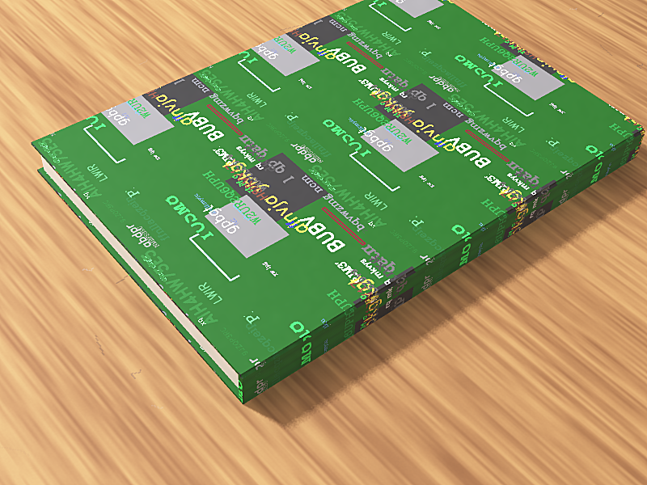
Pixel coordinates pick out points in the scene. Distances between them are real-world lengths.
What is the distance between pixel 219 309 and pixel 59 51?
170mm

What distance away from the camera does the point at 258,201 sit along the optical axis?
1.103 ft

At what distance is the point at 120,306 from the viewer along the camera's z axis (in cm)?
32.0

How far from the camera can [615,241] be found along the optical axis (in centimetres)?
35.0

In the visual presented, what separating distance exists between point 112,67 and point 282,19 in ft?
0.26

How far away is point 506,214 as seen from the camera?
13.32 inches

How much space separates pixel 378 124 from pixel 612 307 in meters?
0.11

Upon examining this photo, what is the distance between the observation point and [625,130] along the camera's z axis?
0.37 meters

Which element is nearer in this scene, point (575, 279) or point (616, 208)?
point (575, 279)

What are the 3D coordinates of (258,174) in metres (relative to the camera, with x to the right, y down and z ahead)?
(-0.023, -0.024, 0.346)

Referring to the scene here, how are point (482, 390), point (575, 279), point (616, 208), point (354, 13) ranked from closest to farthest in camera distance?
point (482, 390) → point (575, 279) → point (616, 208) → point (354, 13)

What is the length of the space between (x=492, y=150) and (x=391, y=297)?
78mm

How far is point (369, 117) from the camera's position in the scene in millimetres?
370

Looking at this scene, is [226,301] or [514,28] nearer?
[226,301]

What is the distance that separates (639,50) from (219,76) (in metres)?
0.19

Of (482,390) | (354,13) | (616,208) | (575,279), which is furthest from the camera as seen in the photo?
(354,13)

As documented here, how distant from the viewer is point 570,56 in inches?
16.80

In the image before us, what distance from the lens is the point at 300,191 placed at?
1.116 ft

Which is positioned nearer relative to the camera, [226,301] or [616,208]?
[226,301]

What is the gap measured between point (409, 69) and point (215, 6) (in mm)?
104

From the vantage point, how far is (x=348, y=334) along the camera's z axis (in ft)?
1.03

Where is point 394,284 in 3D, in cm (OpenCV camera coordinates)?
(2.3, 1.4, 31.4)

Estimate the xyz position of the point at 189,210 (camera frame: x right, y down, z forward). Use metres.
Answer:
(-0.045, -0.011, 0.332)
